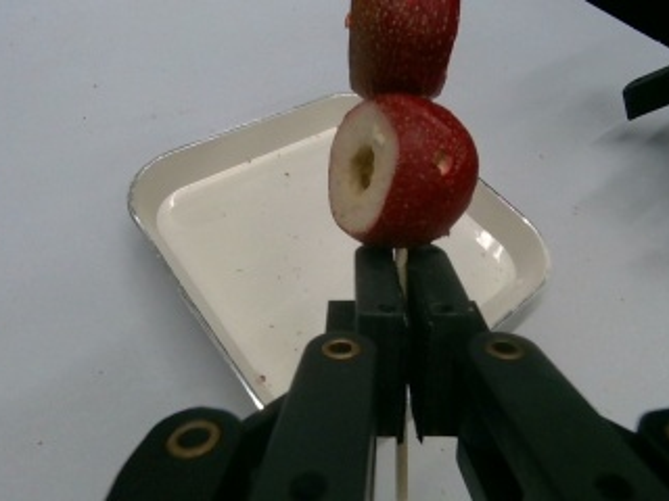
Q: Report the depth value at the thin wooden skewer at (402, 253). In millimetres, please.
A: Around 96 mm
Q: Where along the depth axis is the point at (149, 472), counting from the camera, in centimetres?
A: Around 5.2 cm
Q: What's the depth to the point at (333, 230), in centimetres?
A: Around 21.6 cm
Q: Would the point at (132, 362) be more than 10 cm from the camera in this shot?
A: Yep
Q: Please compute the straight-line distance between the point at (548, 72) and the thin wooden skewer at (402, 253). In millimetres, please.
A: Around 318 mm
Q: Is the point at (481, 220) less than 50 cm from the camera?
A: Yep
